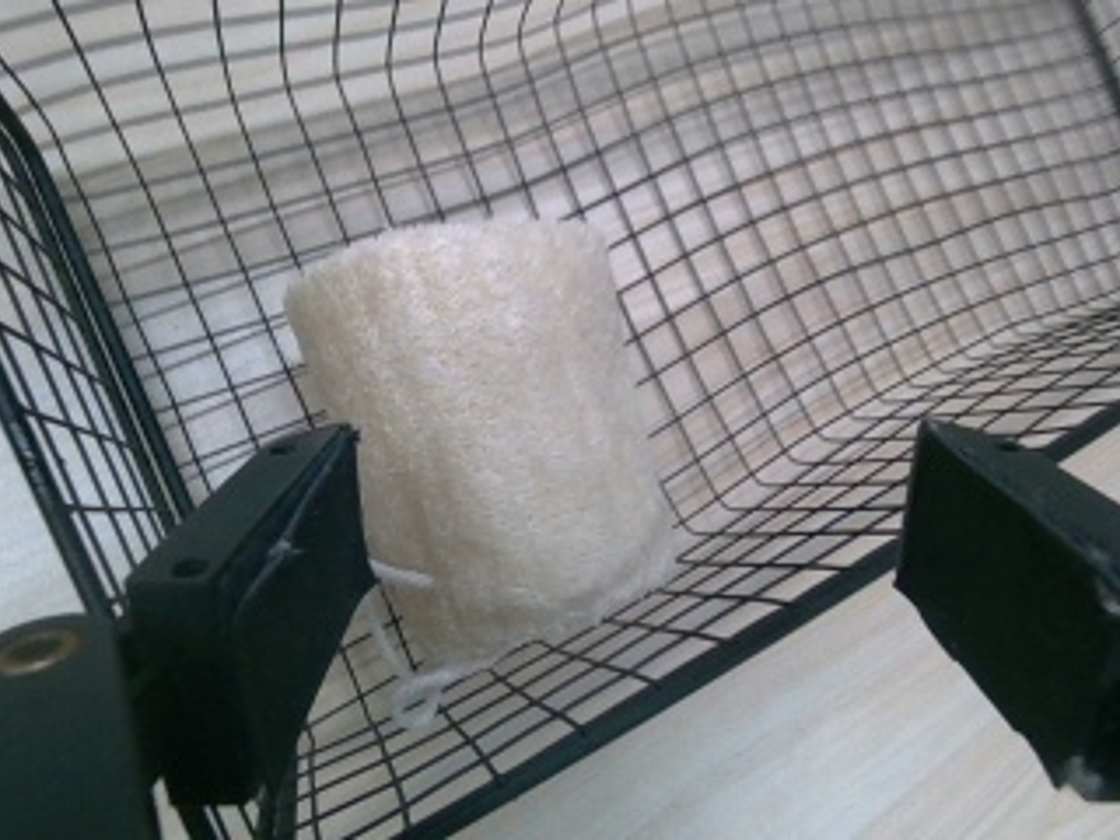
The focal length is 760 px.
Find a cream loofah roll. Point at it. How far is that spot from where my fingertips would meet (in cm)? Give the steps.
Where the fingertips would meet: pixel (624, 470), depth ≈ 11.4 cm
Cream loofah roll: pixel (474, 428), depth ≈ 13.1 cm
Ahead = object depth - fingertip depth = 13.1 - 11.4 = 1.7 cm
Right of the fingertips ≈ -2.4 cm
Down from the fingertips ≈ -0.6 cm
Straight-line distance = √(ahead² + right² + down²) = √(1.7² + (-2.4)² + (-0.6)²) = 3.0 cm
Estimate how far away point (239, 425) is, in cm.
17.6
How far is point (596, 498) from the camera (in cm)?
13.6
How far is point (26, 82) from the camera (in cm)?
17.0
